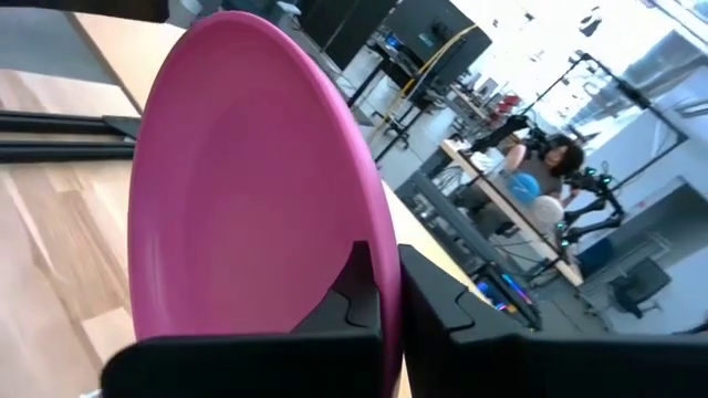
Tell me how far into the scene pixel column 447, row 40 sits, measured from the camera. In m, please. 2.5
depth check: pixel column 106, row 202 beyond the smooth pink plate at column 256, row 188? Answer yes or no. yes
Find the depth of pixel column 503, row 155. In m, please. 2.8
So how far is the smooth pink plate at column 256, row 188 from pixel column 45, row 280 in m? 0.4
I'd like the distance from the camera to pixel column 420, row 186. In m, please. 2.6
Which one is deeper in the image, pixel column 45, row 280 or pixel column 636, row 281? pixel column 636, row 281
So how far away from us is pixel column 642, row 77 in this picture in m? 4.3
